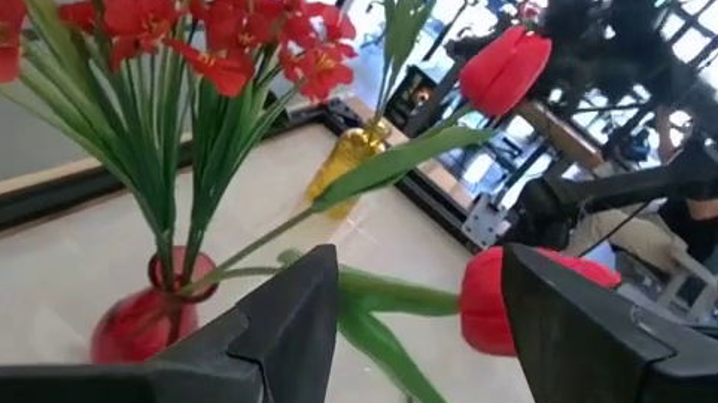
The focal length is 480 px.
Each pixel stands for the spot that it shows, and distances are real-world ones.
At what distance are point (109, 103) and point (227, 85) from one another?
0.054 m

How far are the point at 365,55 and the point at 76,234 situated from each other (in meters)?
3.529

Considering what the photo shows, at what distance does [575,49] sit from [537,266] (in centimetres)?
46.0

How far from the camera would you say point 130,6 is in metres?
0.200

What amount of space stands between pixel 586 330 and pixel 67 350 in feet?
1.187

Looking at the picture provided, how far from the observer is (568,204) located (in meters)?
0.657

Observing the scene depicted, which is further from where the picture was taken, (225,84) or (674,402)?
(225,84)

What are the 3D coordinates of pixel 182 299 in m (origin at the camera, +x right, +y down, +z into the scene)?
(-0.106, 0.059, 0.295)

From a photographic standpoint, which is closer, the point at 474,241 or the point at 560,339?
the point at 560,339

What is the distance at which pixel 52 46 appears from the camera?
19.8cm

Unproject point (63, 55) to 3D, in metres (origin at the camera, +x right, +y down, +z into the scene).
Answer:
(-0.123, -0.061, 0.201)

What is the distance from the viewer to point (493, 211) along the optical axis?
823 mm

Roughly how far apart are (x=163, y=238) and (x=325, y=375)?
0.213m

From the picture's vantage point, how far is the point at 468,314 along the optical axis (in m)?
0.148

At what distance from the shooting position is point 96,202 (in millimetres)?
433

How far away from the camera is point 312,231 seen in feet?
1.869

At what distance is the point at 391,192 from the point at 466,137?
47.4 cm

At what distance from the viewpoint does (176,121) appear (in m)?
0.243

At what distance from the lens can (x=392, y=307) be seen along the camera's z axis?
19.4cm

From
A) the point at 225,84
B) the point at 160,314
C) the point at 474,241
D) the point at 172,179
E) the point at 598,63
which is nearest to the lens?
the point at 225,84

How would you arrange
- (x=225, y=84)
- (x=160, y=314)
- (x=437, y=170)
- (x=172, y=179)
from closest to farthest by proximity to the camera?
(x=225, y=84) → (x=172, y=179) → (x=160, y=314) → (x=437, y=170)

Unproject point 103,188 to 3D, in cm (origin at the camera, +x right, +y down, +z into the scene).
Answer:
(-22.8, -1.2, 43.7)

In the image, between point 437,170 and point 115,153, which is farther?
point 437,170
